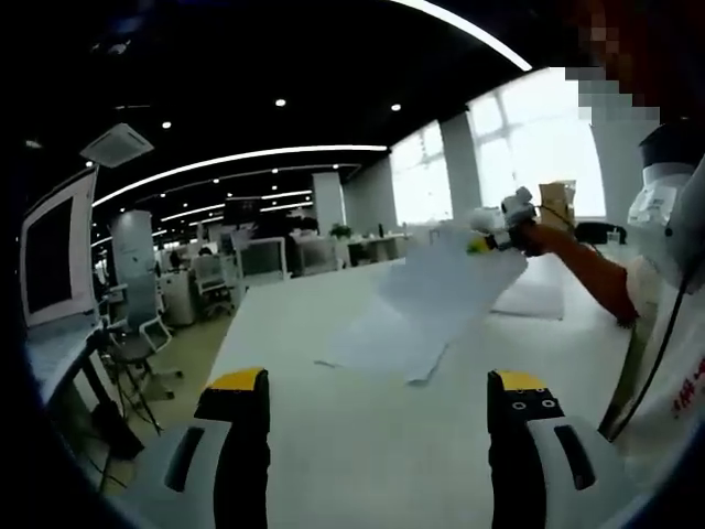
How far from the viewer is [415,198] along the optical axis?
4.35 metres

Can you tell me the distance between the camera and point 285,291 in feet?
2.81

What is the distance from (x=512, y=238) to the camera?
1.403 ft

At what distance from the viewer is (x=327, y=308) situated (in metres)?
0.63

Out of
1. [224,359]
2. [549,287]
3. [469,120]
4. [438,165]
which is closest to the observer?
[224,359]

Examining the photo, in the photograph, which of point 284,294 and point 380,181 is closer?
point 284,294

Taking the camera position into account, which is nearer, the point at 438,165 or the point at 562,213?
the point at 562,213

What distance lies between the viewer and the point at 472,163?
288.2cm

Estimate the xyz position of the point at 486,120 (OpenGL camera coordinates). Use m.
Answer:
(1.525, 1.957, -2.434)

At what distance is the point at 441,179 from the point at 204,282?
4069 millimetres

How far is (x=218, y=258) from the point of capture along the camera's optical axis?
292.1 cm

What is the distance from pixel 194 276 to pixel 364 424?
372.2 centimetres

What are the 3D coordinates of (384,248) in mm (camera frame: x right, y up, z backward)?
(186, 276, -3866)

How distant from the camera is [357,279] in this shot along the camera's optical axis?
0.93m

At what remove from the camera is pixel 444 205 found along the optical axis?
3.68 meters

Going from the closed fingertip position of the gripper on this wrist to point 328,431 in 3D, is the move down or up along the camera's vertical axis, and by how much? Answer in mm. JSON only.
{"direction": "down", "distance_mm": 133}

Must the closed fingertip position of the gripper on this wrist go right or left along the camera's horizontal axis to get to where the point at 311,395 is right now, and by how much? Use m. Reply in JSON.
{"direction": "left", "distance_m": 0.082}

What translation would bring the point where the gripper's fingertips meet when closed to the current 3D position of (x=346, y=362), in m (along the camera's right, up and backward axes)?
(-0.042, -0.107, -0.228)

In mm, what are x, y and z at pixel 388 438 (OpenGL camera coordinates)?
(15, -179, -191)

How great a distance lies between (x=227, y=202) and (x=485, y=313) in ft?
9.64

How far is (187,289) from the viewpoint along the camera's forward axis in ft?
8.31

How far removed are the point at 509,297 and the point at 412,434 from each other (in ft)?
1.51

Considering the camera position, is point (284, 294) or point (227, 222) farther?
point (227, 222)

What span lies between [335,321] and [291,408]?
290 millimetres

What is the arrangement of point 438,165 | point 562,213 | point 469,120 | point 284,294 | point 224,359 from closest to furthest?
point 224,359 < point 284,294 < point 562,213 < point 469,120 < point 438,165

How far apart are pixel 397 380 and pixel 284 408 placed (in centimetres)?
15.7

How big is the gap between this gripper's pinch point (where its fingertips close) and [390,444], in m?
0.14
